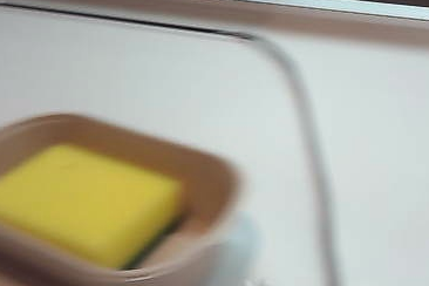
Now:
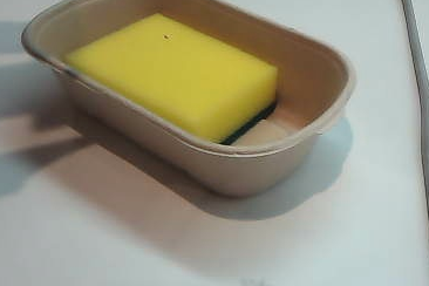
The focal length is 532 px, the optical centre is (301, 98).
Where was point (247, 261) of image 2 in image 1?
out of view
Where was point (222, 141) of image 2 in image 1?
[126, 263]
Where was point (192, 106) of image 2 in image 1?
[96, 232]
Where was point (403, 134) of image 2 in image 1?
[305, 227]
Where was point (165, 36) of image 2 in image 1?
[66, 167]
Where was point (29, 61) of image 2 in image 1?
out of view
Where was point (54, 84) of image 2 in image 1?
out of view
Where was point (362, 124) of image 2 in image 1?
[266, 223]
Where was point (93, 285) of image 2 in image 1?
out of view
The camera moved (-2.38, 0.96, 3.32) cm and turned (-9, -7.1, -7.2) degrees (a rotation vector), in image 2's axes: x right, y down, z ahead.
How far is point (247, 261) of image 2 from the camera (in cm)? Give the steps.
Match in image 1: out of view, so can't triangulate
Estimated depth ≈ 25.1 cm
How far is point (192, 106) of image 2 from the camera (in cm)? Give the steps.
Match in image 1: (96, 232)
Lens distortion: small
Corrected for the turn = (96, 232) rotated by (9, 7.1, 7.2) degrees = (163, 122)
Parallax in x = 163 - 192 = -29 px
Pixels from centre = 163 - 301 = -138 px
Depth = (focal length × move right - pixels from centre × move ahead) / parallax = (532 × (-2.38) - (-138) × 3.32) / (-29) = (-1266.16 - (-458.16)) / (-29) = -808 / (-29) = 27.9 cm
